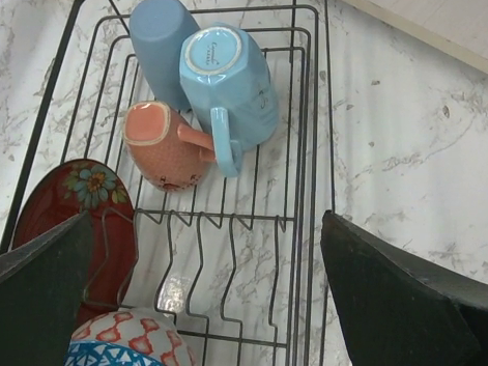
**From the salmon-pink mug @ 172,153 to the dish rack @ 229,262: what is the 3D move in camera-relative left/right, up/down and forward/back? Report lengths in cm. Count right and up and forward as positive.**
[5.1, -10.4, 4.2]

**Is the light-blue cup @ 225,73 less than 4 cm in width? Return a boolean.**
false

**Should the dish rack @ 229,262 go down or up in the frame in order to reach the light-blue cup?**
up

